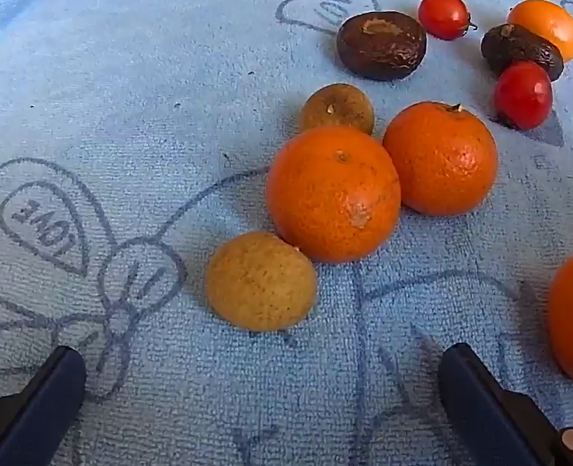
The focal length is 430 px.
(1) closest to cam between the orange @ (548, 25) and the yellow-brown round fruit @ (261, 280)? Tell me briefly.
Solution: Should be the yellow-brown round fruit.
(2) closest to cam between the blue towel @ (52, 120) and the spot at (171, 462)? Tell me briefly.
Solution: Should be the spot at (171, 462).
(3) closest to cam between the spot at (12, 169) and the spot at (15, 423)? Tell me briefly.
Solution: Should be the spot at (15, 423).
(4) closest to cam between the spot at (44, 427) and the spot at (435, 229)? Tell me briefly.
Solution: Should be the spot at (44, 427).
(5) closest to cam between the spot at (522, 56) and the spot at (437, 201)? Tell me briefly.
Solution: Should be the spot at (437, 201).
